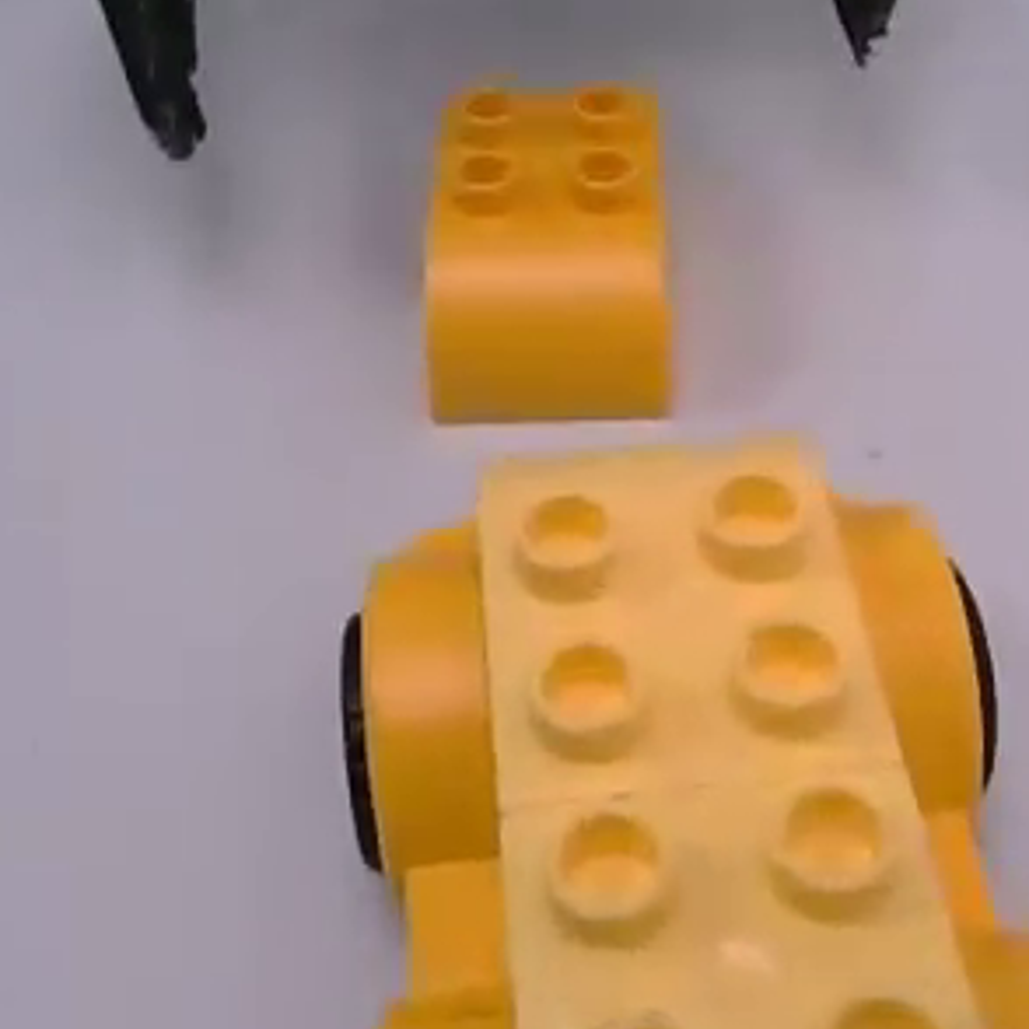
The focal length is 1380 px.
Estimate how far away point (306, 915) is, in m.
0.143
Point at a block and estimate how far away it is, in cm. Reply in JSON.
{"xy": [547, 225], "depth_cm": 18.0}
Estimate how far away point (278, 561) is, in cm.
17.4
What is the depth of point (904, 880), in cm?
10.0
